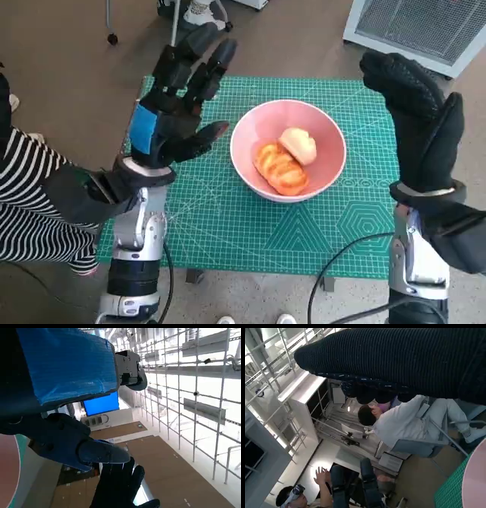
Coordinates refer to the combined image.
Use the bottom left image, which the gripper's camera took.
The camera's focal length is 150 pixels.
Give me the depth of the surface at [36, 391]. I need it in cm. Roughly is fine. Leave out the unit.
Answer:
5
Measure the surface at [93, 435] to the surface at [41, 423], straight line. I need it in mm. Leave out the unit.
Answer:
4562
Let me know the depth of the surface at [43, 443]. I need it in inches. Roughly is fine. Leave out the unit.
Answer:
3
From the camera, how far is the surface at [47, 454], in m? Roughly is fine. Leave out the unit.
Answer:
0.07
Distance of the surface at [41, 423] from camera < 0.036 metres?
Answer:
No
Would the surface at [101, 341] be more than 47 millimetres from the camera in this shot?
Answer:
Yes
